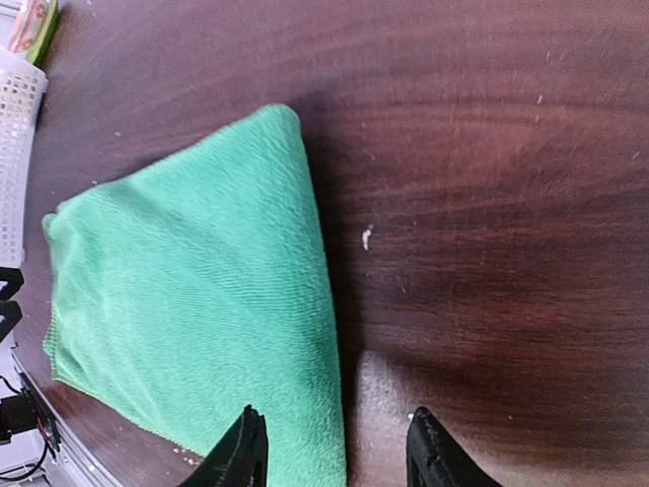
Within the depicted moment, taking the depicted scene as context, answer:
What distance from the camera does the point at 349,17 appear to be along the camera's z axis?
0.12 meters

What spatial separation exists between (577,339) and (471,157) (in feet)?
0.22

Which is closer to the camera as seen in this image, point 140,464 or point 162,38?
point 162,38

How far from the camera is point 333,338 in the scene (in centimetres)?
11.4

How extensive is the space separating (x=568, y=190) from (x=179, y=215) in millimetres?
145

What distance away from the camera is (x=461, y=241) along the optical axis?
104 mm

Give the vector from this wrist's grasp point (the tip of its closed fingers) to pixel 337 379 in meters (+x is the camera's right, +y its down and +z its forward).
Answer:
(0.001, -0.005, 0.024)

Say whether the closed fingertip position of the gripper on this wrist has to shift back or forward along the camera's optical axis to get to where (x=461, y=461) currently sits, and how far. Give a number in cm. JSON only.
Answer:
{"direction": "back", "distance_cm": 3.1}

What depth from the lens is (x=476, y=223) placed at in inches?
4.00

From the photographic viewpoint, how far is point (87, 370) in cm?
20.1

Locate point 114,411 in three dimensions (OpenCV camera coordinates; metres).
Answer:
(-0.181, 0.142, 0.225)

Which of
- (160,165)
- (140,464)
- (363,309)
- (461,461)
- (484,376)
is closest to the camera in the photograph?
(461,461)

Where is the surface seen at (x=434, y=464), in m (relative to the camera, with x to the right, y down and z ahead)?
(0.024, 0.051, 0.066)

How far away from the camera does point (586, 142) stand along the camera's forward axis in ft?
0.27

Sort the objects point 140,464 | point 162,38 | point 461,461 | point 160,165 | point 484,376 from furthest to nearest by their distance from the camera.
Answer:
point 140,464 → point 162,38 → point 160,165 → point 484,376 → point 461,461

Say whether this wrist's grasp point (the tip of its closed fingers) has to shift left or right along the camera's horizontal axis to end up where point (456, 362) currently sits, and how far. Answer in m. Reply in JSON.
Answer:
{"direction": "right", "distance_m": 0.041}

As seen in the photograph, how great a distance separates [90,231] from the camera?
17.2cm

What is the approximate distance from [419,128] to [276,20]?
90 millimetres

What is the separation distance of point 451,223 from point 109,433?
331mm

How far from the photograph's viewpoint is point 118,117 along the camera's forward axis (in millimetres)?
205

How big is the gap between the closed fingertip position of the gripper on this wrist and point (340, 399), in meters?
0.03

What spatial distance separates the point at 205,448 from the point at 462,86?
0.642 feet

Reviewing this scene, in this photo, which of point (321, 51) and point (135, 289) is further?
point (135, 289)

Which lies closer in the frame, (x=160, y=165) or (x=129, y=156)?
(x=160, y=165)

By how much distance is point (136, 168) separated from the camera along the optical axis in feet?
0.62

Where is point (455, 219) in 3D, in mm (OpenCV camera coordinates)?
(40, -7, 105)

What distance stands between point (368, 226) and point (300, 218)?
2.5 cm
